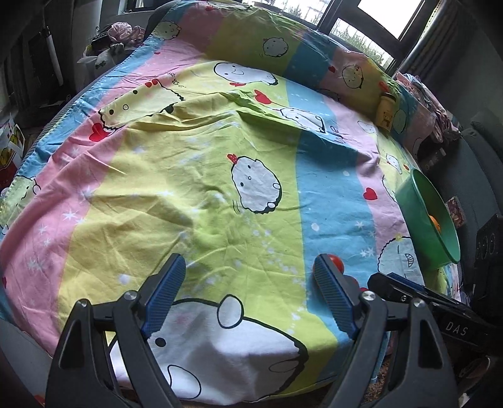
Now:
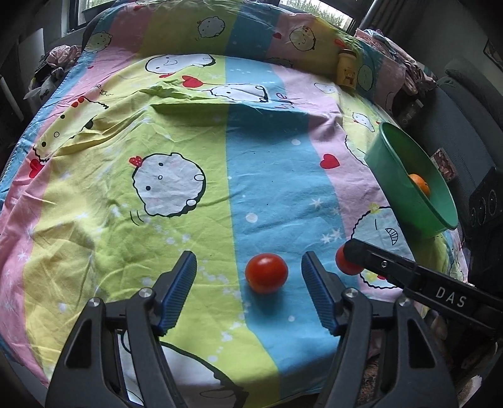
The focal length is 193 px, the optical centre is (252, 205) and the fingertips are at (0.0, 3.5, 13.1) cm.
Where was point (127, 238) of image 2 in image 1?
[231, 222]
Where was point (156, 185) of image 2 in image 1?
[247, 184]
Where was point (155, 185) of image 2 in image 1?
[246, 183]
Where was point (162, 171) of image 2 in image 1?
[250, 173]
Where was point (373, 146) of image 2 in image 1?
[403, 187]
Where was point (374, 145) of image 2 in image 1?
[403, 187]
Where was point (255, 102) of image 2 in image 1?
[318, 132]
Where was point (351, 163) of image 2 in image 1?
[385, 198]
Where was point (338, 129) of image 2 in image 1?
[377, 168]
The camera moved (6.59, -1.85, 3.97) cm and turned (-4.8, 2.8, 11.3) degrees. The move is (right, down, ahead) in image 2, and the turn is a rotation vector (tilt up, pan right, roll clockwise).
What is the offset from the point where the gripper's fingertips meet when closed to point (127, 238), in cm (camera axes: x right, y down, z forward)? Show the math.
In image 1: (231, 222)
Lens distortion: too large to triangulate
Estimated depth ~ 11.6 cm
Right of the camera ~ -8.9 cm
Down from the camera ~ 2.3 cm
From the fingertips = (right, down, depth) - fingertips = (-8.9, 2.3, 11.6) - (0.0, 3.5, 13.1) = (-8.9, -1.2, -1.5) cm
Would the fingertips close on that exact spot? no
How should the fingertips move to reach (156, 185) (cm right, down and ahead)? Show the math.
In image 1: (247, 184)
Lens distortion: too large to triangulate
Estimated depth ~ 15.9 cm
Right of the camera ~ -8.7 cm
Down from the camera ~ -1.8 cm
From the fingertips = (right, down, depth) - fingertips = (-8.7, -1.8, 15.9) - (0.0, 3.5, 13.1) = (-8.7, -5.3, 2.8) cm
Would the fingertips close on that exact spot? no
